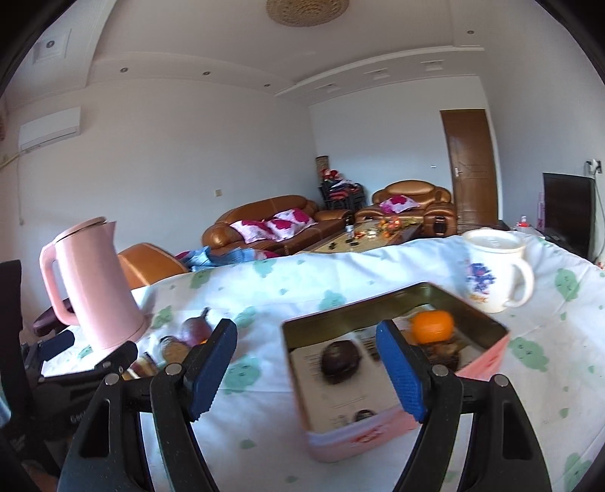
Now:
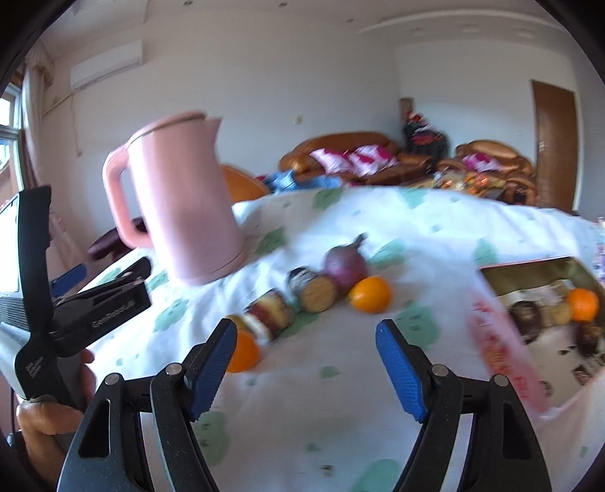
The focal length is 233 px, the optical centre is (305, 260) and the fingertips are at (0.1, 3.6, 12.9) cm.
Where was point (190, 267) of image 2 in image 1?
[105, 340]
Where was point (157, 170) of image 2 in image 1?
[74, 267]
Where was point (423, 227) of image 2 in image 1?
[272, 292]
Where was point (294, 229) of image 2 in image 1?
[177, 307]
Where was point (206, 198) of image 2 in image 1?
[109, 288]
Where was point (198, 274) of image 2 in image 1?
[110, 345]
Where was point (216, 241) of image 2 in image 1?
[119, 320]
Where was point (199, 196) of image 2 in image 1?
[105, 286]
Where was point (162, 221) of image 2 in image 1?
[82, 306]
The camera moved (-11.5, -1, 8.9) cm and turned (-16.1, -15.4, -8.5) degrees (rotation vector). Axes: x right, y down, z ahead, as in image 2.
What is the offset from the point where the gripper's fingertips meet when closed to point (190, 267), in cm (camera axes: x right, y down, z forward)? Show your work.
Match in image 1: (105, 340)
Lens distortion: too large to triangulate
Depth ≈ 29.2 cm
Right of the camera ≈ -15.7 cm
Down from the camera ≈ 0.9 cm
Offset = (right, down, depth) − fingertips = (-15.7, 0.9, 29.2) − (0.1, 3.6, 12.9) = (-15.8, -2.7, 16.3) cm
Between the fingers? no
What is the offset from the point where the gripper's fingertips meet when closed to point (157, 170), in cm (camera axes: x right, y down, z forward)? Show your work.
Match in image 1: (74, 267)
Lens distortion: too large to triangulate
Depth ≈ 22.9 cm
Right of the camera ≈ -18.3 cm
Down from the camera ≈ -11.1 cm
Offset = (right, down, depth) − fingertips = (-18.3, -11.1, 22.9) − (0.1, 3.6, 12.9) = (-18.4, -14.7, 10.0) cm
Between the fingers? no
